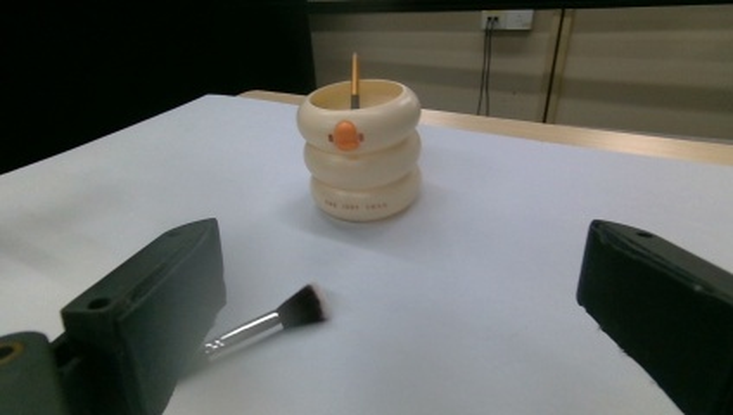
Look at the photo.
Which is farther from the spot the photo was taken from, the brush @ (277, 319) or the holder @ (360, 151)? the holder
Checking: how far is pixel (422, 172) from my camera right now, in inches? around 15.3 in
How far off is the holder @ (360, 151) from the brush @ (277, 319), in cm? around 13.1 cm
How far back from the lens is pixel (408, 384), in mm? around 202 mm
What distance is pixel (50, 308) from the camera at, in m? around 0.276 m
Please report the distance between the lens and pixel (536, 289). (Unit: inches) around 9.7 in
